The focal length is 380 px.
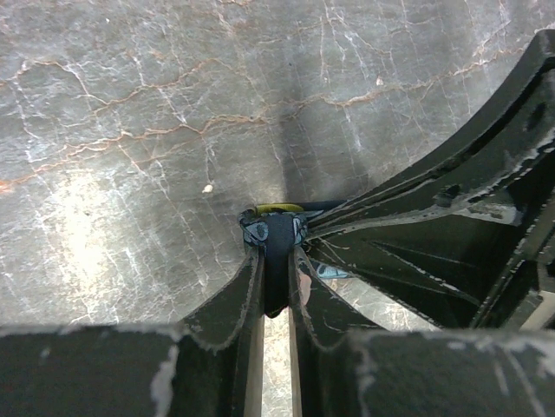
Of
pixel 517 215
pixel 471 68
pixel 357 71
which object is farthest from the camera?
pixel 471 68

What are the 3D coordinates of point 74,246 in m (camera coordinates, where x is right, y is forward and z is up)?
(-0.086, 0.159, -0.016)

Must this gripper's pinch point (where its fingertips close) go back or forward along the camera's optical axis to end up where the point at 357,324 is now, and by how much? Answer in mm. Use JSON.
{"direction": "back", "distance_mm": 72}

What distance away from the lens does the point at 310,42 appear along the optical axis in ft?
0.606

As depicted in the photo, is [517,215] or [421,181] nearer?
[517,215]

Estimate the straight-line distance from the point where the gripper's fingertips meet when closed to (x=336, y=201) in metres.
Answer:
0.059

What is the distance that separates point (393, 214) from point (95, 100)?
12.9 centimetres

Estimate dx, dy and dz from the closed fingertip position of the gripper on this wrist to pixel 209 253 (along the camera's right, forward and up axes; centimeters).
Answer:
(-3.2, 2.7, -0.2)

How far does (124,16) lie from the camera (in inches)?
6.26

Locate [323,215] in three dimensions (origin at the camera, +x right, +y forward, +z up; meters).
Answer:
(0.021, 0.171, -0.003)

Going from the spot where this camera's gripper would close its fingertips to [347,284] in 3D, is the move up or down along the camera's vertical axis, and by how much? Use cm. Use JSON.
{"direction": "down", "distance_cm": 2.2}

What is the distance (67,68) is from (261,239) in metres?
0.108

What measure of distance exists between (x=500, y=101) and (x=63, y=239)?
6.81 inches

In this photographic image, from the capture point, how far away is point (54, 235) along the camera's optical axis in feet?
0.513

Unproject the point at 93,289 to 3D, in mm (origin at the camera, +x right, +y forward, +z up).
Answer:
(-80, 162, -35)

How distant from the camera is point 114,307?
166 mm

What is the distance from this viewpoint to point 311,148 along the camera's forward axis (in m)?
0.189

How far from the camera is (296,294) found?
0.317 feet

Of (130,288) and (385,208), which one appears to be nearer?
(385,208)

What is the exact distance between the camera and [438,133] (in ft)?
0.696

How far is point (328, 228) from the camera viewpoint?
0.159 m

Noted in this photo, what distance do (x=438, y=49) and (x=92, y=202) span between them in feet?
0.642

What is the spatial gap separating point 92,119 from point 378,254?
13.2cm

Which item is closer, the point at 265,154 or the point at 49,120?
the point at 49,120

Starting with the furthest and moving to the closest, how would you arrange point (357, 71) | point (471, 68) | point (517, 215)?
1. point (471, 68)
2. point (357, 71)
3. point (517, 215)

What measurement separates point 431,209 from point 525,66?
51 mm

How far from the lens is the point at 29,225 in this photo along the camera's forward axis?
154 millimetres
